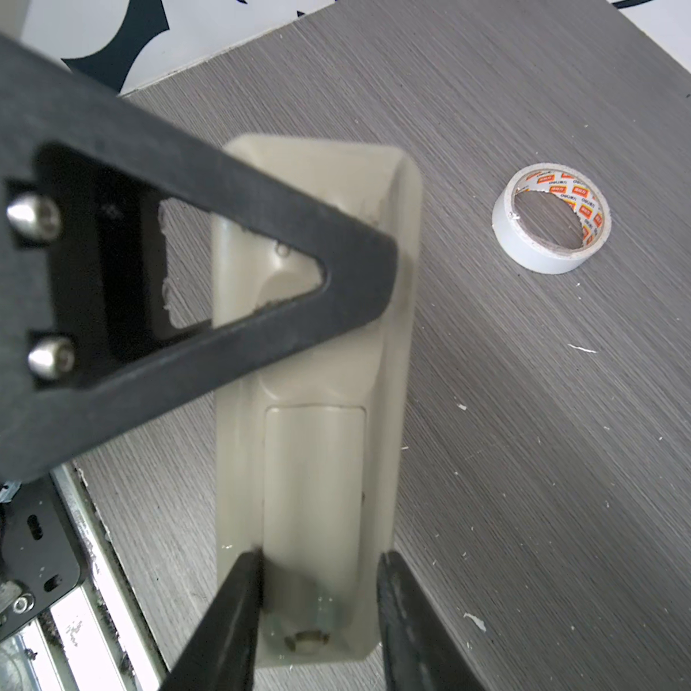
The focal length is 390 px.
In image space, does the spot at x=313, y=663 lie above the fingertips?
No.
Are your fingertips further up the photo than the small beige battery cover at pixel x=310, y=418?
No.
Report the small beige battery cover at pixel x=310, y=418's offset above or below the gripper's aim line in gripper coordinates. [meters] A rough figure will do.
Up 0.03 m.
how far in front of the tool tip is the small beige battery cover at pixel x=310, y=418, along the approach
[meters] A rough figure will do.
0.01 m.
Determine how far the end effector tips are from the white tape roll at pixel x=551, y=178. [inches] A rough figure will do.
15 in.
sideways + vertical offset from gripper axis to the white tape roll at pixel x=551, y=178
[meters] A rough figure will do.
Right 0.22 m, up 0.06 m.
